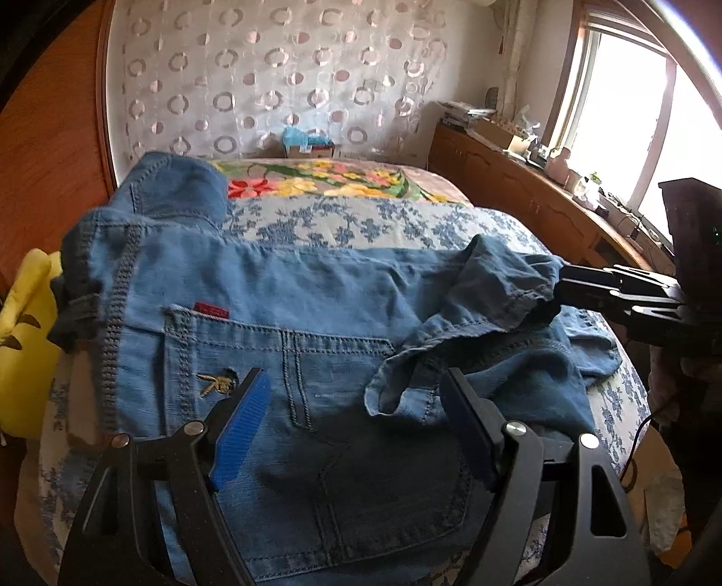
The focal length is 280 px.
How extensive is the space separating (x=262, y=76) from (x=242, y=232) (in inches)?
64.08

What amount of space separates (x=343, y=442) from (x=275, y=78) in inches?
72.88

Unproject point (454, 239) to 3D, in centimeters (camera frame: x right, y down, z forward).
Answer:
(12.8, -8.1, 33.6)

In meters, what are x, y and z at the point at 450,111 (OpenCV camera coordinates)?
(0.682, -1.347, 1.551)

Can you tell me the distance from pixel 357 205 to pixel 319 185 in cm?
65.5

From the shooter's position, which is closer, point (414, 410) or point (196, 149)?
point (414, 410)

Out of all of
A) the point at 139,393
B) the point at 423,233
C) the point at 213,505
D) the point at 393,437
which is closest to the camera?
the point at 213,505

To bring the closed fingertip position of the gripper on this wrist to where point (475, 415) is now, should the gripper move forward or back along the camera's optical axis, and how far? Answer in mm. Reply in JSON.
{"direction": "back", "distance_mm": 52}

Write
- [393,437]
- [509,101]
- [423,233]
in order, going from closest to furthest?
[393,437] → [423,233] → [509,101]

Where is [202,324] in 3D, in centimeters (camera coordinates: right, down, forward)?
(-7.7, 1.1, 12.8)

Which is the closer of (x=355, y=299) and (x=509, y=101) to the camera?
(x=355, y=299)

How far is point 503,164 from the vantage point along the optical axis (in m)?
1.261

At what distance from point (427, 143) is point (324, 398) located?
2.100 meters

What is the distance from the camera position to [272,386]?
0.136 m

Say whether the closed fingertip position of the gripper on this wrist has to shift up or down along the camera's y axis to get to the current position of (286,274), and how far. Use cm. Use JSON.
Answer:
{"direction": "up", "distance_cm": 5.3}

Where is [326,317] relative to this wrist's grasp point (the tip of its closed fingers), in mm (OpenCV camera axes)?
(-17, -25, 42)

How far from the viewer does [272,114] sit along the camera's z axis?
1.397m

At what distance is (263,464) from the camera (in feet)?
0.368

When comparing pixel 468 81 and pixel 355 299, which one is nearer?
pixel 355 299

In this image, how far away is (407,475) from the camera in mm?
117

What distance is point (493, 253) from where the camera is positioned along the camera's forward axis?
0.223 m

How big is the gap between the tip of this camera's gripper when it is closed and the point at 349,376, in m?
0.021

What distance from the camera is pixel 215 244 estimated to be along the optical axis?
0.152 m

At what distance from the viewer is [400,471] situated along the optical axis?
11.8cm

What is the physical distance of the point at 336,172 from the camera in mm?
1055

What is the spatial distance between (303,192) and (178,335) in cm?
84.4

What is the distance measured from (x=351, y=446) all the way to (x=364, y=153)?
1.936 m
